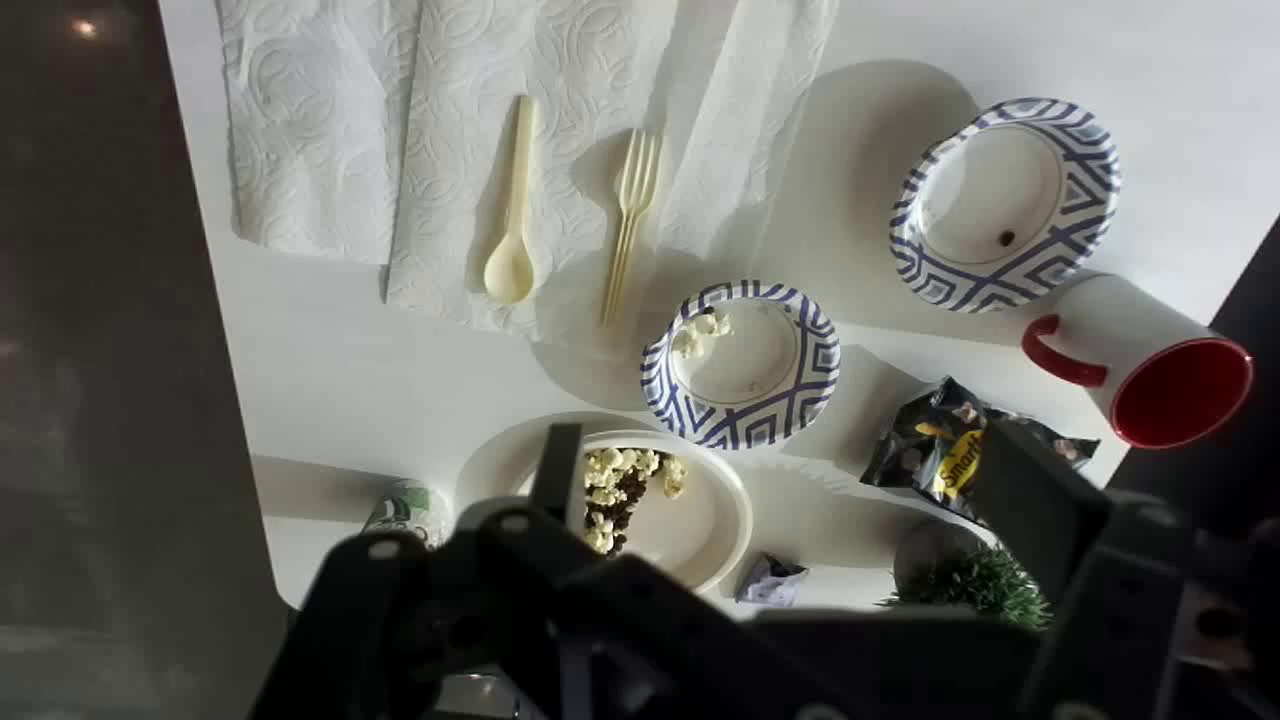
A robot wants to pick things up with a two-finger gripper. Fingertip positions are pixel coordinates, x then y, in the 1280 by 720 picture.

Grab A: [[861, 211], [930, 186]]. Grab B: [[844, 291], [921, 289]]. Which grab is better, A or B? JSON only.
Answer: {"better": "A", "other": "finger_hits_object"}

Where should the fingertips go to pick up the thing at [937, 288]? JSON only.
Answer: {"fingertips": [[862, 212], [942, 215]]}

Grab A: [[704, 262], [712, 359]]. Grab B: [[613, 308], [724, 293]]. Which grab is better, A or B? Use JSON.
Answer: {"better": "A", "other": "slips"}

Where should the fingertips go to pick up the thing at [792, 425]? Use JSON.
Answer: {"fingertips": [[648, 308], [730, 347]]}

